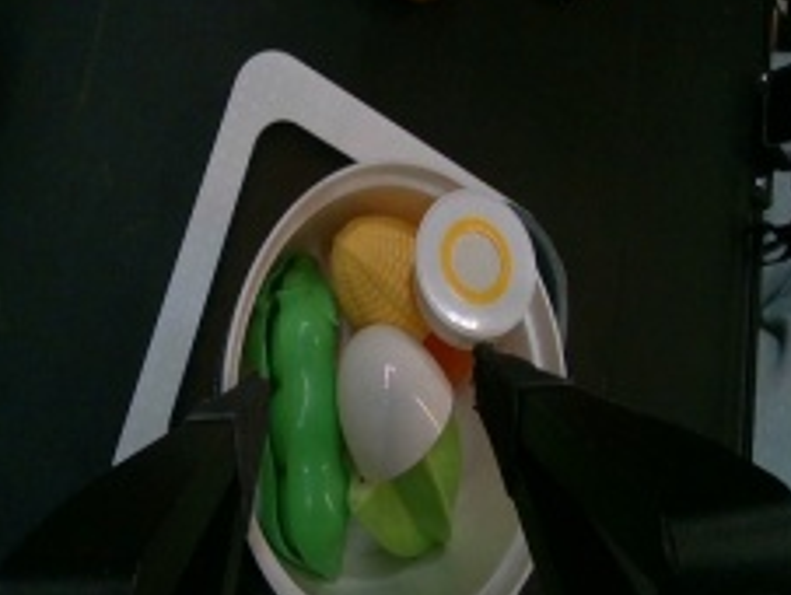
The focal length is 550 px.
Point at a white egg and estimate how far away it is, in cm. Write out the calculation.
Location: (397, 400)
Edges: (341, 402), (449, 402)
Size in the image = 449 - 341 = 108 px
Real size ≈ 3.7 cm
Depth = focal length * real size / size in the image = 550 * 3.7 / 108 = 18.8 cm
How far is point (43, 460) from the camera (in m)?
0.213
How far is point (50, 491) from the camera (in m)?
0.212
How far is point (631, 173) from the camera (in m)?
0.320
